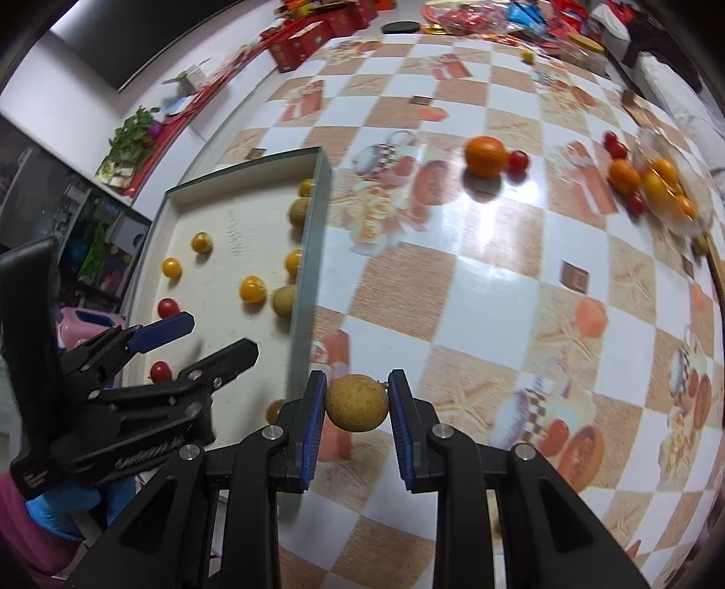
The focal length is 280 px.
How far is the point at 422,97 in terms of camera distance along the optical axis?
0.247 m

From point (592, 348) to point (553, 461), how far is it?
0.082 meters

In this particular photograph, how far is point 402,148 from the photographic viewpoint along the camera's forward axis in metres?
0.230

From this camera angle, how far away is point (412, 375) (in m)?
0.176

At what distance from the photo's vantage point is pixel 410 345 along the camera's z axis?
18.2 cm

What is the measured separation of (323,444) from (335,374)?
2.02 inches

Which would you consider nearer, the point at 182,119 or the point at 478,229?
the point at 478,229

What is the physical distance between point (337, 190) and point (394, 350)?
15.0 cm

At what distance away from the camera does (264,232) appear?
0.773 feet

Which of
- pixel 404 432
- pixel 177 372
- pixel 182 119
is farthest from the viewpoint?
pixel 182 119

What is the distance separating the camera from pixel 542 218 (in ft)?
0.580

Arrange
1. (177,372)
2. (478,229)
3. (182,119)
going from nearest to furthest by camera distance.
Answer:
(478,229) → (177,372) → (182,119)

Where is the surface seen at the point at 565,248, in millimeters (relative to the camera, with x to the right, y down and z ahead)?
(160, -46, 166)

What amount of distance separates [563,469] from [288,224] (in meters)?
0.291

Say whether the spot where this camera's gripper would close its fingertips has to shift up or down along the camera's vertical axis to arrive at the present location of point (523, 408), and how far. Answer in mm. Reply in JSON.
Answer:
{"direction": "down", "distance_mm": 28}

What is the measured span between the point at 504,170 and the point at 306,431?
226 mm

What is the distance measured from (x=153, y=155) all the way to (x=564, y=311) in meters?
1.676

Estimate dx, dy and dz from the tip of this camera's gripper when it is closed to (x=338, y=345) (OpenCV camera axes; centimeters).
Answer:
(-1.4, -1.1, 6.6)

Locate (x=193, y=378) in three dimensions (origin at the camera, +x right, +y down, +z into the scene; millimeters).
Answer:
(-79, 34, 117)

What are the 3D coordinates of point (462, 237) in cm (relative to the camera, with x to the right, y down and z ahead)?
(7.9, -5.3, 19.2)

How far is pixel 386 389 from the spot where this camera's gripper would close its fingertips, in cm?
2.1

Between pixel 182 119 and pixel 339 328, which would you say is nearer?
pixel 339 328

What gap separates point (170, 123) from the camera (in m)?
1.066

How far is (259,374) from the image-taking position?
20.1 cm

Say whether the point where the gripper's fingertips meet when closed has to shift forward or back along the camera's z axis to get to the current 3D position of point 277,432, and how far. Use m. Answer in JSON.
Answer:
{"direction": "back", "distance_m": 0.056}

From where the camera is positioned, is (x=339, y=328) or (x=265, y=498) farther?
(x=339, y=328)

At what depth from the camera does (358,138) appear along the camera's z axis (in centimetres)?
24.9
